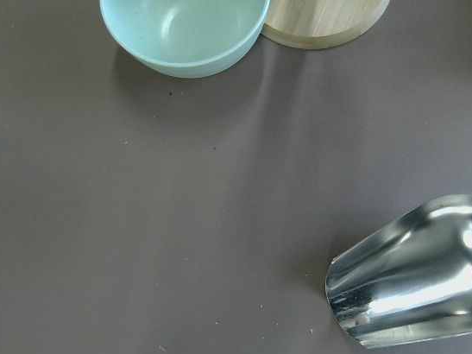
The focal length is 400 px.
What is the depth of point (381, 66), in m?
0.355
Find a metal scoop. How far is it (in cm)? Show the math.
Position in the image: (449, 271)
Edge pixels: (428, 202), (449, 336)
Apparent size = sqrt((449 - 428)**2 + (336 - 202)**2) = 136 px
True size ~ 9.9 cm
Depth = focal length * true size / apparent size = 400 * 9.9 / 136 = 29.1 cm
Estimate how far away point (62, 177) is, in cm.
34.5
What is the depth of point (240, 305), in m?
0.320
